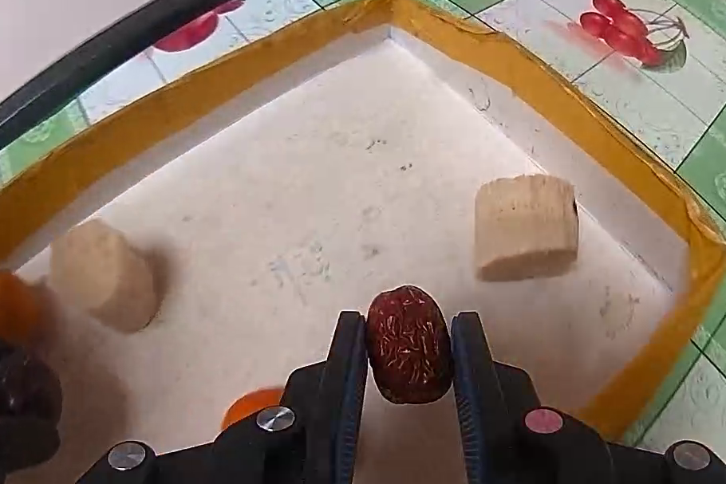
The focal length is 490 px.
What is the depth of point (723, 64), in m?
0.250
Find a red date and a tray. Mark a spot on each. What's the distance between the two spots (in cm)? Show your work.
Red date: pixel (409, 356), depth: about 11.1 cm
Tray: pixel (631, 155), depth: about 15.5 cm
Difference across the image: about 9.2 cm
Depth difference = 15.5 - 11.1 = 4.4 cm
Total distance = sqrt(difference across the image^2 + depth difference^2) = sqrt(9.2^2 + 4.4^2) = 10.2 cm
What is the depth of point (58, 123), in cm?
21.2
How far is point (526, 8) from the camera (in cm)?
26.2
